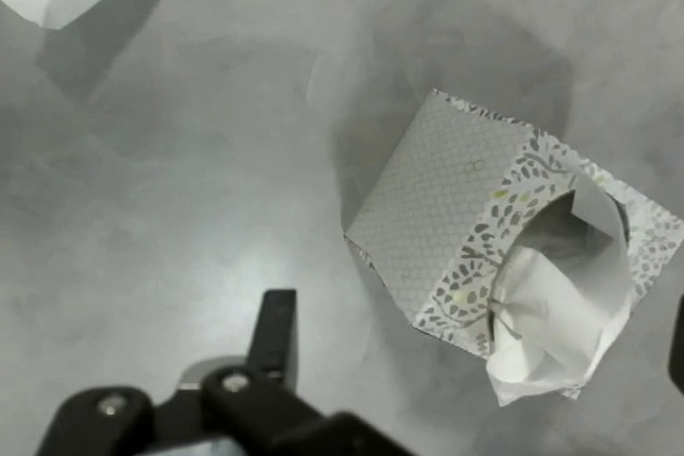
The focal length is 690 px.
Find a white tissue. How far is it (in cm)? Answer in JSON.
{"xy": [561, 289], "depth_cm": 30.3}
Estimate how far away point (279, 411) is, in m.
0.107
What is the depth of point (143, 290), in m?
0.424
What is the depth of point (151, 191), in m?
0.406
